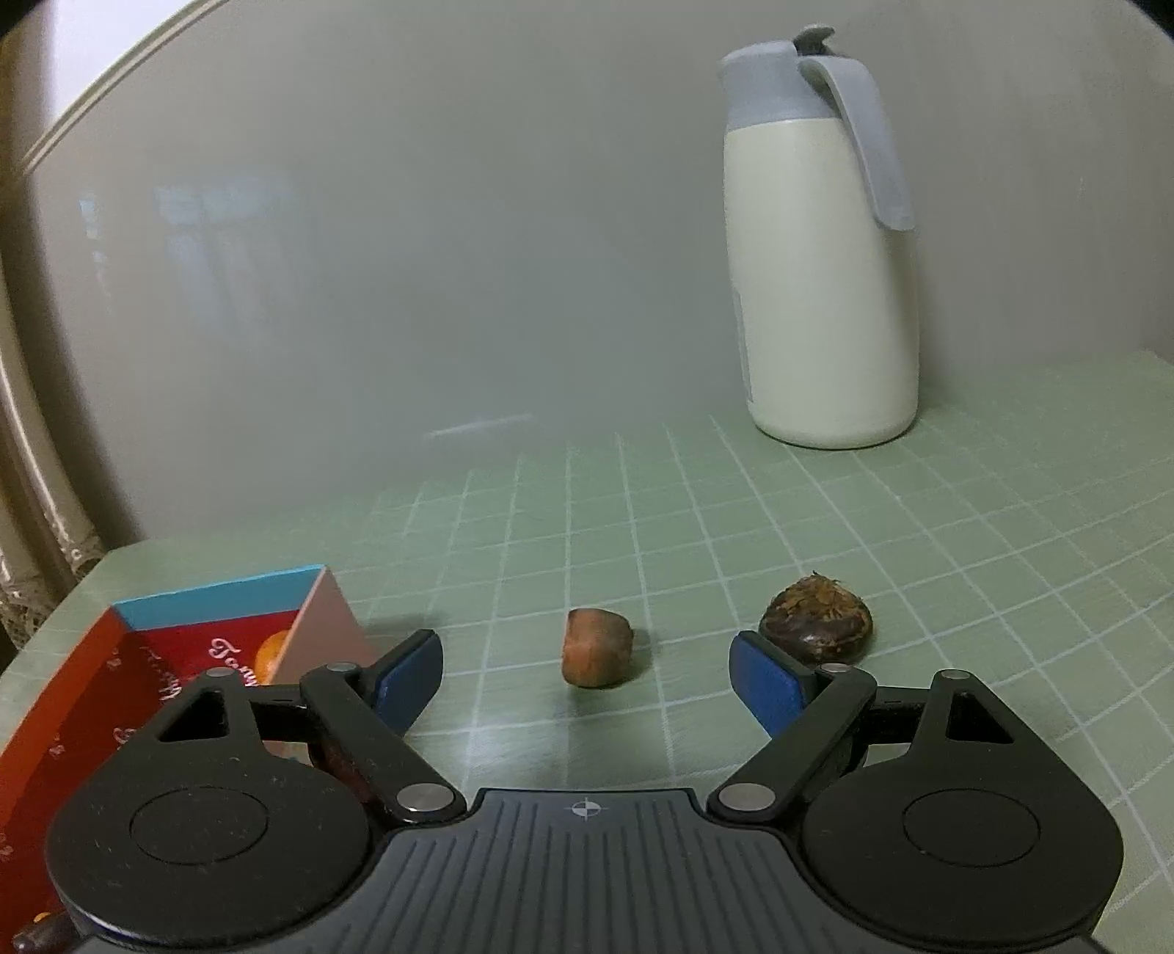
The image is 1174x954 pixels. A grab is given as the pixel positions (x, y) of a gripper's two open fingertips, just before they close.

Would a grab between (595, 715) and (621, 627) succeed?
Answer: Yes

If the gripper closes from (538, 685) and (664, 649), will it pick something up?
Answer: Yes

